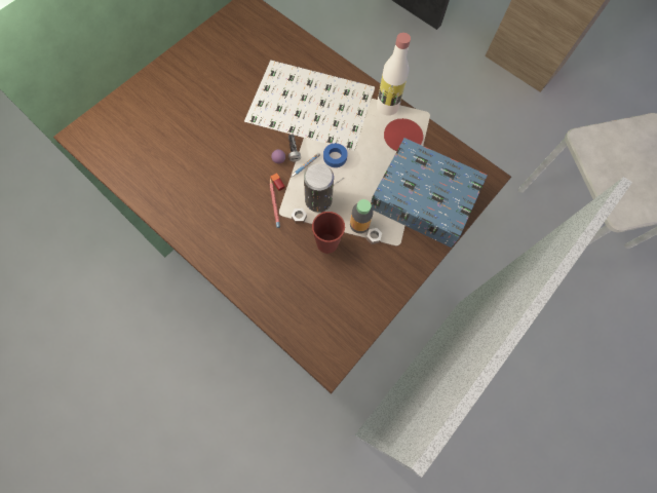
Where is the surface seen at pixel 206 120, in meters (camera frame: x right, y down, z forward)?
(-0.315, -0.326, 1.161)

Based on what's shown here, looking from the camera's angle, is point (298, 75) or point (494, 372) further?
point (298, 75)

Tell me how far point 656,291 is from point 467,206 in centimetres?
153.9

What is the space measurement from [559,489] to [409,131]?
1507mm

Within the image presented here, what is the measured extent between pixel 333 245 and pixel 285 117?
40.1cm

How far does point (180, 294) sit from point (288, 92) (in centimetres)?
110.4

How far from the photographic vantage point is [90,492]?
1.670 m

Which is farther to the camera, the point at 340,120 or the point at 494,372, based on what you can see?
the point at 340,120

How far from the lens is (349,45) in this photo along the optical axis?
244.0 cm

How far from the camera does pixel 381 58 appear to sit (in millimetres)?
2417

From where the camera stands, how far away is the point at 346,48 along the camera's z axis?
7.979 feet

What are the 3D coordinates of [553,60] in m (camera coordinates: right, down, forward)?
(1.094, -0.904, 2.176)

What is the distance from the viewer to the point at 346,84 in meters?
1.210

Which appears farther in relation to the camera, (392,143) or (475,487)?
(475,487)

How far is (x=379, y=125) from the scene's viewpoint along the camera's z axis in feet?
3.830

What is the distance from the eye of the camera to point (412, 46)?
244.9 centimetres

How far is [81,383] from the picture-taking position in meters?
1.802
